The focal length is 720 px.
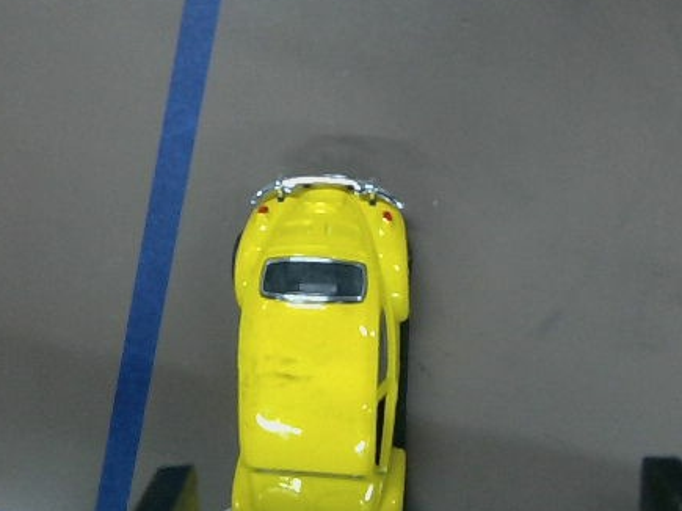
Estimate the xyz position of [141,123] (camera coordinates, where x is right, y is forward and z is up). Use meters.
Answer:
(-0.058, 0.210, 0.038)

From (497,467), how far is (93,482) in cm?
12.6

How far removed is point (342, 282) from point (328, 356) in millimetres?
18

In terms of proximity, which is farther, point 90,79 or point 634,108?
point 90,79

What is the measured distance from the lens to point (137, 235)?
0.217m

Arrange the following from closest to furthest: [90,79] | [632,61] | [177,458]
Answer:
1. [632,61]
2. [90,79]
3. [177,458]

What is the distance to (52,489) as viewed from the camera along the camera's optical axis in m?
0.238

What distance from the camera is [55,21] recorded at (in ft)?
0.681

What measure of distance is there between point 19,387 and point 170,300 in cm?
5.8

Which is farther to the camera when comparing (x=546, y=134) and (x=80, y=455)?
(x=80, y=455)

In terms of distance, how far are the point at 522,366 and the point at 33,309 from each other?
14.8 cm

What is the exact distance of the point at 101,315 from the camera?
0.735ft

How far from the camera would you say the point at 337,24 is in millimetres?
196

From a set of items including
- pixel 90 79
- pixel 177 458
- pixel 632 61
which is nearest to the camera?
pixel 632 61

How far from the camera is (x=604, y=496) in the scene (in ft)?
0.696

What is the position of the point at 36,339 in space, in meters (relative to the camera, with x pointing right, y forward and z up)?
(-0.094, 0.229, -0.026)

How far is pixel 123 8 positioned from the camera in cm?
20.4

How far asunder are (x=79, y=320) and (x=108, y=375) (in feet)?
0.063

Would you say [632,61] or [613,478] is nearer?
[632,61]

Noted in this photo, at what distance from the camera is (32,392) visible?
0.763ft

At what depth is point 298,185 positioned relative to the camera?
198 millimetres

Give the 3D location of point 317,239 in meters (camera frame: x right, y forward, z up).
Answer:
(-0.006, 0.180, 0.004)

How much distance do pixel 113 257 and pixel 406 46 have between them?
4.19 inches
